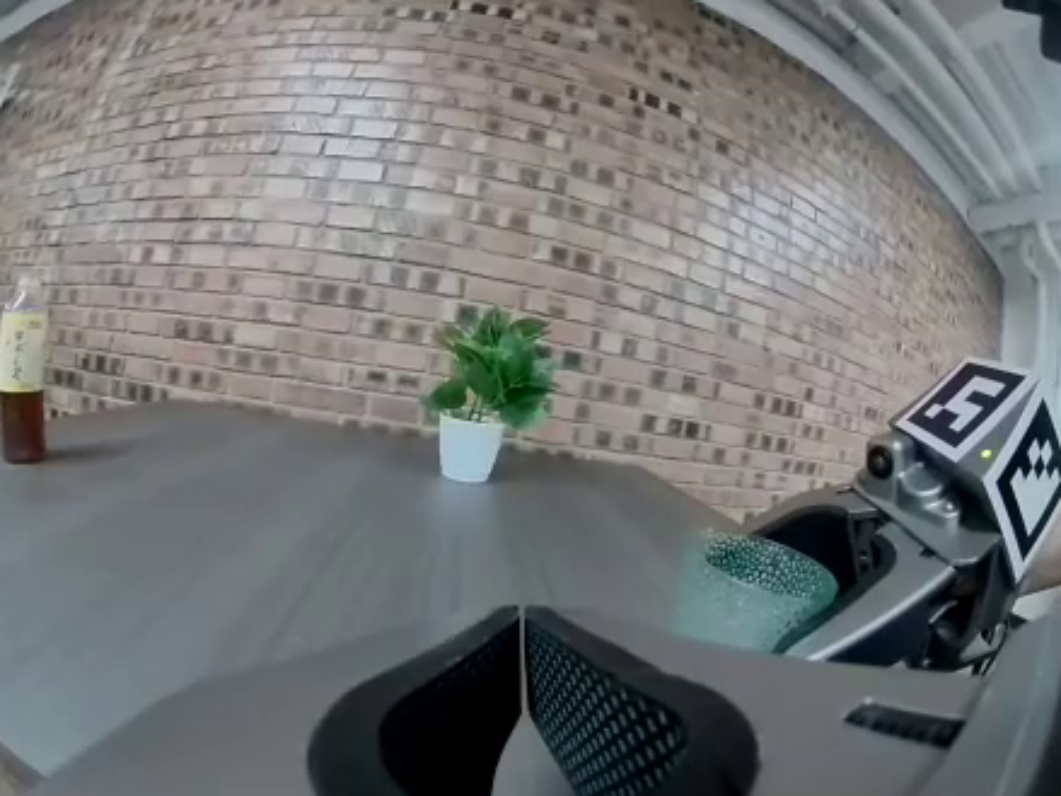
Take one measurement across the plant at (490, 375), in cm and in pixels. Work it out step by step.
True span ~ 16.9 cm
Opposite edges: (484, 416), (502, 311)
Span in the image = sqrt((502 - 484)**2 + (416 - 311)**2) = 107 px
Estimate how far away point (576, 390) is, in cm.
87.8
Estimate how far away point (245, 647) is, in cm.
15.8
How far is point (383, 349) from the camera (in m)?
0.79
